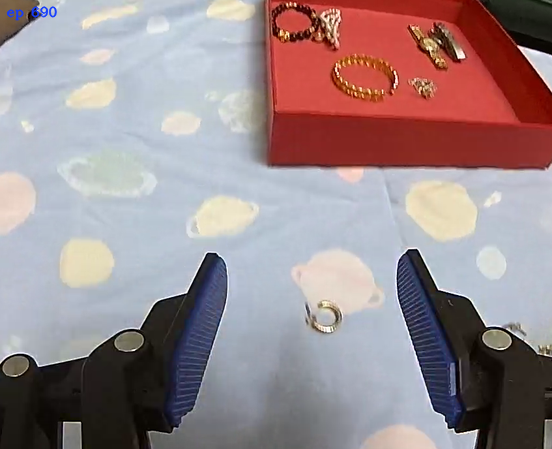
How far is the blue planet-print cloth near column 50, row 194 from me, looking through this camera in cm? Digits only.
24.0

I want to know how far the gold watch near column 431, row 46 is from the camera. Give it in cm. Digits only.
36.2

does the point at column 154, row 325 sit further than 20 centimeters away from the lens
no

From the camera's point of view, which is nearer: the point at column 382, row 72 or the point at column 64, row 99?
point at column 64, row 99

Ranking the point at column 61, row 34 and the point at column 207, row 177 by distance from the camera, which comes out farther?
point at column 61, row 34

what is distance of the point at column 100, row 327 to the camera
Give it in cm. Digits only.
20.0

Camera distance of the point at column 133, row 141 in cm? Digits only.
27.0

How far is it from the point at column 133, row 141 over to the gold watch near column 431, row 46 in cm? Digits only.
30.2

